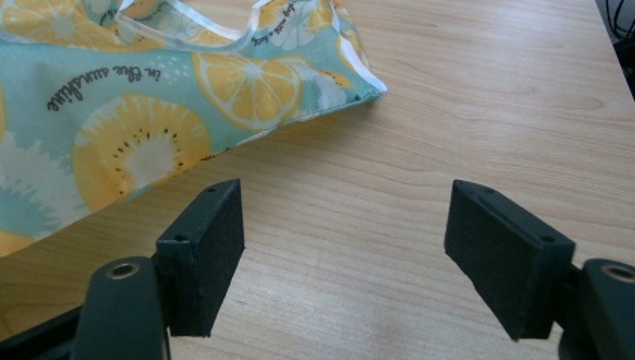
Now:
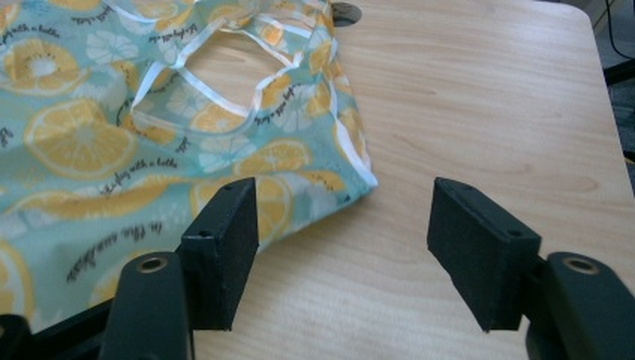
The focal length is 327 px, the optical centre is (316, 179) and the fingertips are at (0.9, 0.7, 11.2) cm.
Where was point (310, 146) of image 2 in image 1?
[312, 60]
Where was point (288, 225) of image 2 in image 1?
[297, 110]
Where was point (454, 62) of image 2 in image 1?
[454, 0]
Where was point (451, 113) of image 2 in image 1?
[454, 42]
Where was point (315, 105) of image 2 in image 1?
[317, 19]
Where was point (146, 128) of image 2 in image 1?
[132, 38]
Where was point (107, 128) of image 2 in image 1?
[88, 23]
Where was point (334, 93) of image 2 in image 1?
[336, 15]
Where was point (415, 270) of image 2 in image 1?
[428, 176]
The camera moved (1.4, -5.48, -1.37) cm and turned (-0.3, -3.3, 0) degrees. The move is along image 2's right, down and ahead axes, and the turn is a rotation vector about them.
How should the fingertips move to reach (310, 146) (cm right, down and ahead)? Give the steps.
Same point in image 1: (312, 60)
Lens distortion: small
With the camera's turn undone = (312, 60) rotated by (0.3, 3.3, 0) degrees = (331, 58)
Parallax in y = 58 - 146 = -88 px
Pixels from centre = 58 - 179 = -121 px
Depth = (focal length × move down - pixels from centre × move ahead) / parallax = (327 × (-5.48) - (-121) × (-1.37)) / (-88) = (-1791.96 - 165.77) / (-88) = -1957.73 / (-88) = 22.2 cm
Right of the camera = (x - centre x) × depth / focal length = (310 - 316) × 22.2 / 327 = -0.4 cm
Down from the camera = (y - centre y) × depth / focal length = (146 - 179) × 22.2 / 327 = -2.2 cm
From the fingertips = (right, down, depth) - fingertips = (-0.4, -2.2, 22.2) - (0.9, 0.7, 11.2) = (-1.3, -2.9, 11.0) cm
Would the fingertips close on that exact spot? no
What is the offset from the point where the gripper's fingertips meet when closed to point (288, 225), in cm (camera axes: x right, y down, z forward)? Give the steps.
Same point in image 1: (297, 110)
Lens distortion: small
With the camera's turn undone = (297, 110) rotated by (0.3, 3.3, 0) degrees = (316, 108)
Parallax in y = 108 - 225 = -117 px
Pixels from centre = 108 - 179 = -71 px
Depth = (focal length × move down - pixels from centre × move ahead) / parallax = (327 × (-5.48) - (-71) × (-1.37)) / (-117) = (-1791.96 - 97.27) / (-117) = -1889.23 / (-117) = 16.1 cm
Right of the camera = (x - centre x) × depth / focal length = (288 - 316) × 16.1 / 327 = -1.4 cm
Down from the camera = (y - centre y) × depth / focal length = (225 - 179) × 16.1 / 327 = 2.3 cm
From the fingertips = (right, down, depth) - fingertips = (-1.4, 2.3, 16.1) - (0.9, 0.7, 11.2) = (-2.3, 1.6, 4.9) cm
Would the fingertips close on that exact spot? no
